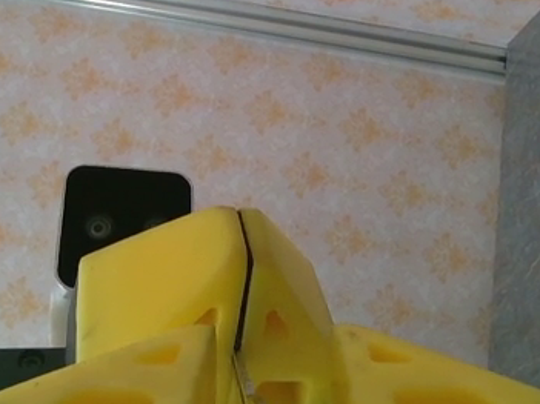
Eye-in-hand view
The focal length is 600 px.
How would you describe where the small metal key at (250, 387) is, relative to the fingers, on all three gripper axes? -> 0.4 cm left, 0.9 cm down, 0.1 cm forward.
